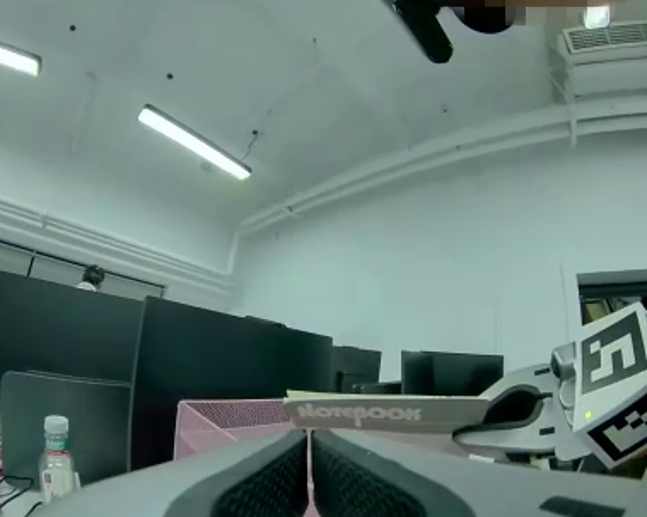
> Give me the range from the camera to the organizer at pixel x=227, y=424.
33.0cm from the camera.
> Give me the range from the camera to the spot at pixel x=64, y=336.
46.7cm from the camera.
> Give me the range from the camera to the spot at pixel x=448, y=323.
200.5cm from the camera.
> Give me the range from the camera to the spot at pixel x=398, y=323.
226.3cm from the camera.
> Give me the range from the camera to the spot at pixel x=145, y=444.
27.8cm from the camera.
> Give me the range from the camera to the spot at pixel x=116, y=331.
54.6cm from the camera.
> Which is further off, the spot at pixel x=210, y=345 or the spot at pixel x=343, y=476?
The spot at pixel x=210, y=345, it's more distant.
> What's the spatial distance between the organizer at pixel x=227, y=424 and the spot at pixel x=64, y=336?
Around 55.7cm.
